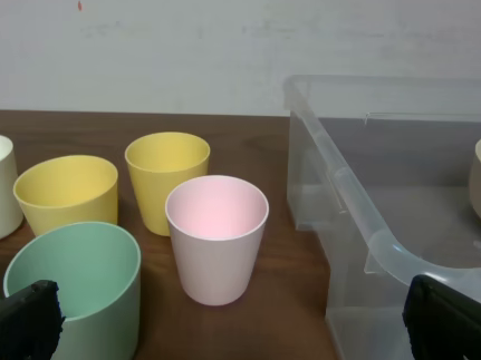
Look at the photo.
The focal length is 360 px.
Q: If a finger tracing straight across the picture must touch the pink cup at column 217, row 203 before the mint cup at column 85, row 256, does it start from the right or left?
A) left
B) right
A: B
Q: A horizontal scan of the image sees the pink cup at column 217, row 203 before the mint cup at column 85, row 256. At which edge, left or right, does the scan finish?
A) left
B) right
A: A
